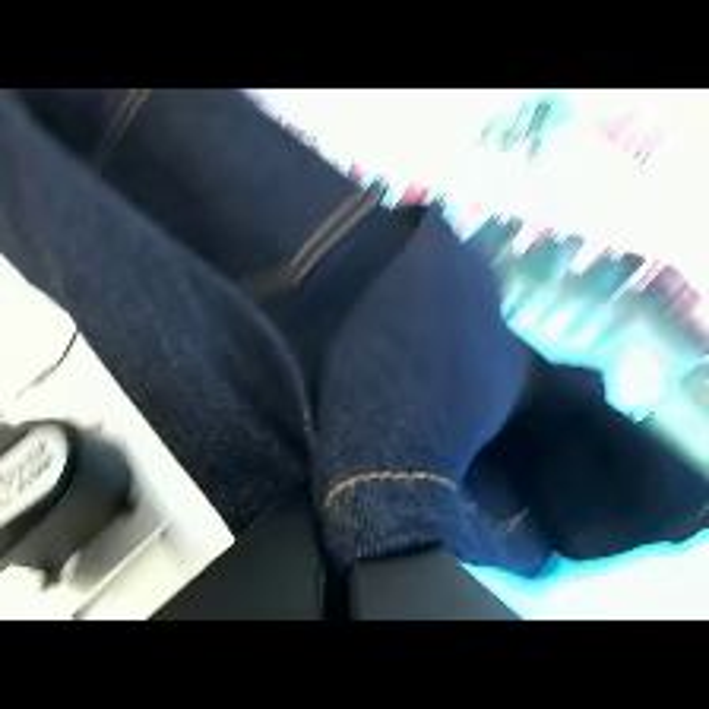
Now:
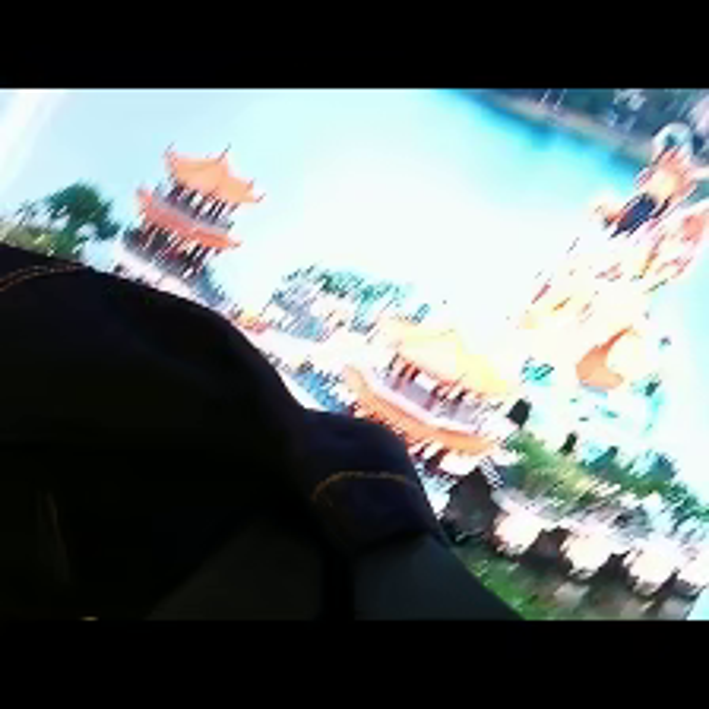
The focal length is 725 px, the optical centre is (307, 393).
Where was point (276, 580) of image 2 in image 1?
on the gripper
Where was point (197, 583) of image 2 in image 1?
on the gripper
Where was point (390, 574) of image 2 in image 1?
on the gripper
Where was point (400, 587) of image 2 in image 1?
on the gripper
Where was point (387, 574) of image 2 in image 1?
on the gripper
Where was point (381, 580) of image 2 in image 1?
on the gripper
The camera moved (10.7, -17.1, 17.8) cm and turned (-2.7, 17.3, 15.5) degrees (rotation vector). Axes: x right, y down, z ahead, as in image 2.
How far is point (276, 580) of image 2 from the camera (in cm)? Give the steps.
Match in image 1: it moves with the camera, so can't triangulate
Estimated depth ≈ 11.0 cm
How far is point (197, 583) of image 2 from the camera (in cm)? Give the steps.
Match in image 1: it moves with the camera, so can't triangulate
Estimated depth ≈ 10.8 cm
